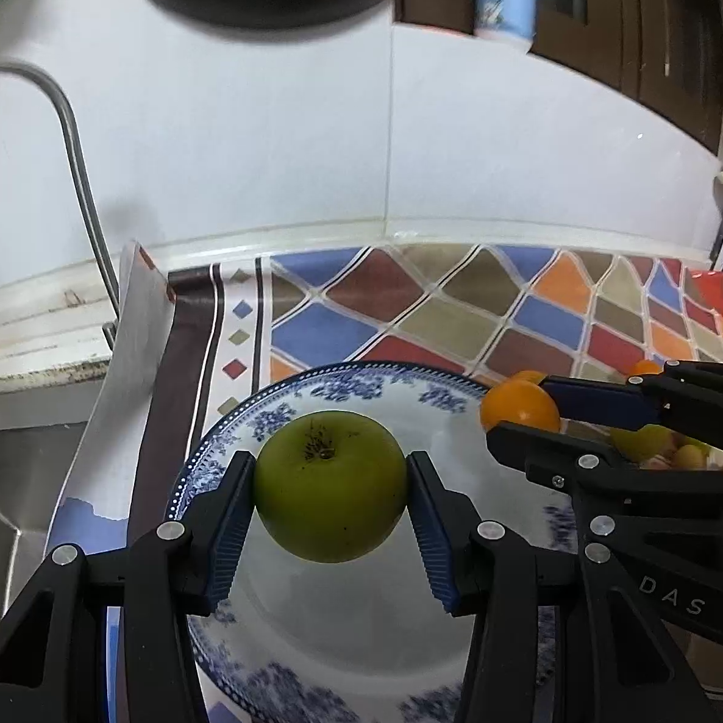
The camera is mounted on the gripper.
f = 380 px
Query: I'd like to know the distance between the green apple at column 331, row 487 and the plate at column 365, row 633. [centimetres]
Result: 9.2 cm.
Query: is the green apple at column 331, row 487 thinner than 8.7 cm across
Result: Yes.
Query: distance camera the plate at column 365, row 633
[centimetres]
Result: 13.1 cm.
